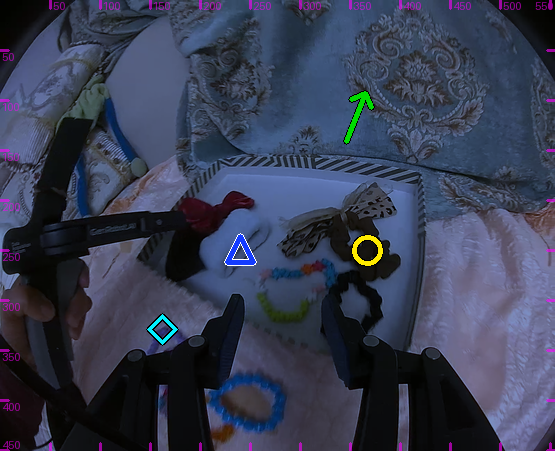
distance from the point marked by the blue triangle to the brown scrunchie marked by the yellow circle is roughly 13.3 centimeters
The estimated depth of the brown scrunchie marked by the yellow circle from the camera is 19.0 centimeters.
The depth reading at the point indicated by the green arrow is 22.6 centimeters.
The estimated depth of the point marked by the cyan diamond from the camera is 20.7 centimeters.
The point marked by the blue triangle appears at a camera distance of 23.4 centimeters.
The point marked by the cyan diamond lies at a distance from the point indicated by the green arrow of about 40.3 centimeters.
